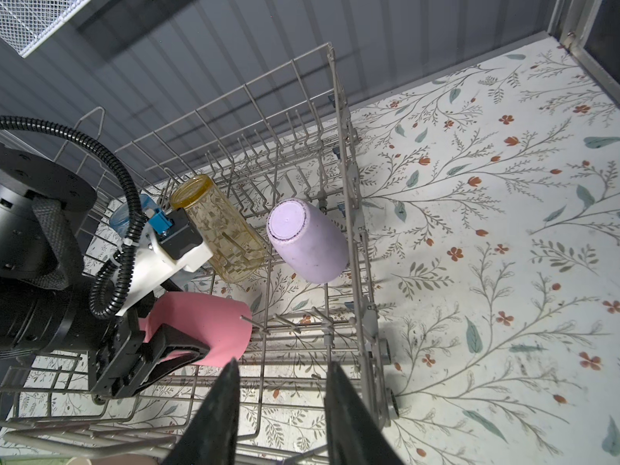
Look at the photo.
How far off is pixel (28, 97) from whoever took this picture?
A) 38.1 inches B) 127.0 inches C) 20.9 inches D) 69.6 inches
C)
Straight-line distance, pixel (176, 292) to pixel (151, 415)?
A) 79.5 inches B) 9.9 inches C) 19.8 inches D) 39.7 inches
B)
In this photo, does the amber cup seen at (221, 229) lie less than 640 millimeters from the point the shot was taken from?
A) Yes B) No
A)
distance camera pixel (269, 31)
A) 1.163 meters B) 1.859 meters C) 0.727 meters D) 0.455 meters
D)
